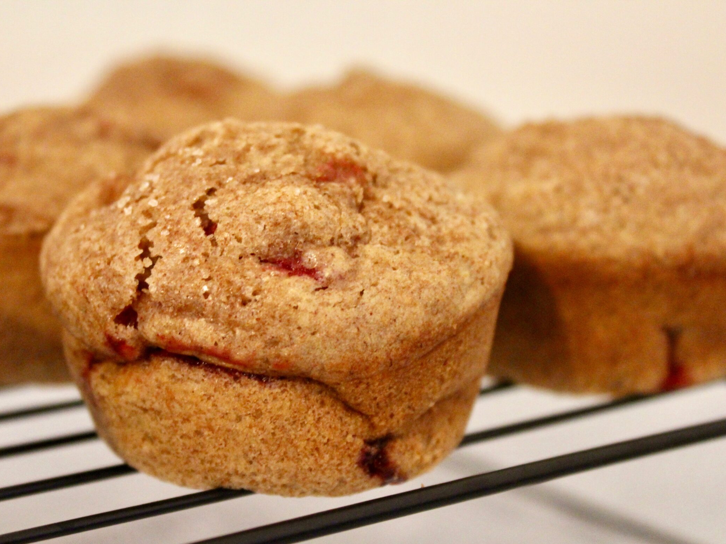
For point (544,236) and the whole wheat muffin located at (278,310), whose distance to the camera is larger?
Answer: Point (544,236) is the more distant one.
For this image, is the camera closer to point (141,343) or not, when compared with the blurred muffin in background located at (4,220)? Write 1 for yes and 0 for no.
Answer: 1
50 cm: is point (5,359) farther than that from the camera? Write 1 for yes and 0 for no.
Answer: 0
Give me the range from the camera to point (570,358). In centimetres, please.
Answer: About 26.2 cm from the camera.
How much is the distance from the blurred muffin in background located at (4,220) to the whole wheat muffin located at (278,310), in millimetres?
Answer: Roughly 76 mm in a straight line.
